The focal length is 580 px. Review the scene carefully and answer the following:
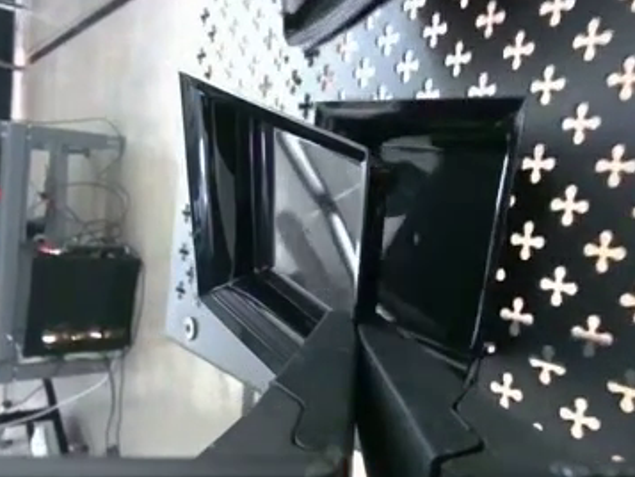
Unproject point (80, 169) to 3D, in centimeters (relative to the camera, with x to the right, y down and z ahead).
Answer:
(-130.7, -37.8, 315.6)

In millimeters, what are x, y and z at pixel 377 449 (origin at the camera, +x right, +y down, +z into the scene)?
(9, 31, 85)

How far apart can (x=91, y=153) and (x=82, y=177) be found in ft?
0.494

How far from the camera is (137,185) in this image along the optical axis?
9.129 ft

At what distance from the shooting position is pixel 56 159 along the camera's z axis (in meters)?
2.993

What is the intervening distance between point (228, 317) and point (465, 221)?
6.3cm

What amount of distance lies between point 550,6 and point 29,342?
2.784 metres

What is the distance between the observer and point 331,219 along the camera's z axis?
0.130 m

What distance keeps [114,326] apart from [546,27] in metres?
2.820

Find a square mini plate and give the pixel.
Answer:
(349, 212)

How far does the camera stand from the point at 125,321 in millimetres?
2734

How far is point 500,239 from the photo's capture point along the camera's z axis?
123mm

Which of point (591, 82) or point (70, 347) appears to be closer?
point (591, 82)

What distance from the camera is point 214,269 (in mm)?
151

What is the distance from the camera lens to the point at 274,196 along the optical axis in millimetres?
143

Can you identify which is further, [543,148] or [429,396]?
[543,148]

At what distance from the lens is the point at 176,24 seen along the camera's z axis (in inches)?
100.17
